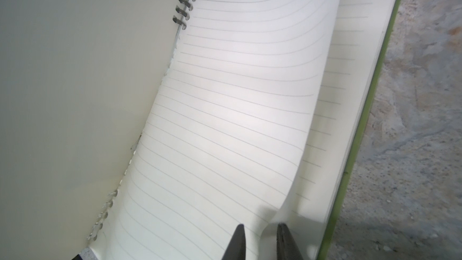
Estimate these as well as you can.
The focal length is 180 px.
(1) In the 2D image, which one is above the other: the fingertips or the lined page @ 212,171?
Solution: The lined page @ 212,171.
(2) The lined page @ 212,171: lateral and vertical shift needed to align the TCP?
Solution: 33 millimeters to the left, then 7 millimeters up.
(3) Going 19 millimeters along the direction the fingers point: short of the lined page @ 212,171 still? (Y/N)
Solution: Y.
